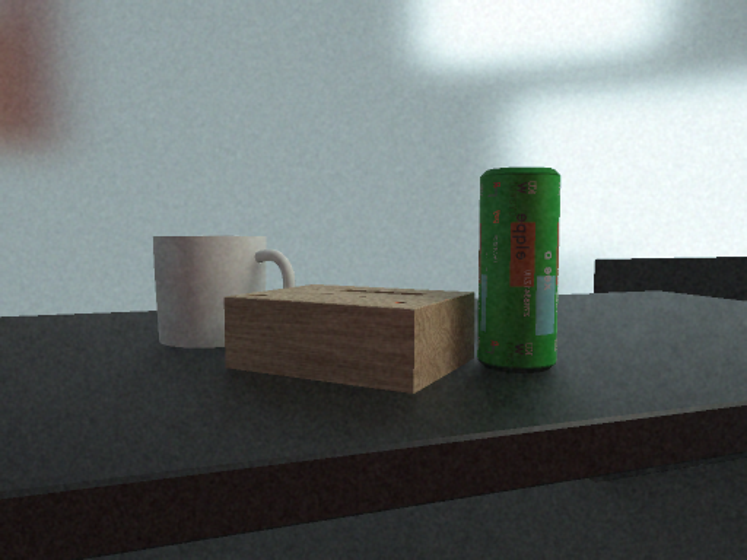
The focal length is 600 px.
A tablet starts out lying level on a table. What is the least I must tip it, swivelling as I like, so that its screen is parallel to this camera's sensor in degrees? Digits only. 85
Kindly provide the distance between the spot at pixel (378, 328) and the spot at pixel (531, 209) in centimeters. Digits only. 12.6
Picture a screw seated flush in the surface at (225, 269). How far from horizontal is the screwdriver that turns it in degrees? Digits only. 1
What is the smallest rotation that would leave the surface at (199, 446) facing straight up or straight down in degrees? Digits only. 0
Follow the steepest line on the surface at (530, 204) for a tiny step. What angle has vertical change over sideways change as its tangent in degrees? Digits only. 90
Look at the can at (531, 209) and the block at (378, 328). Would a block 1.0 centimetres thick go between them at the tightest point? no
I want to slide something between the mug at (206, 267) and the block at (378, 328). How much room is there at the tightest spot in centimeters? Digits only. 0.7
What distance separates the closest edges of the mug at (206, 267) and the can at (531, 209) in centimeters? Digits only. 15.5
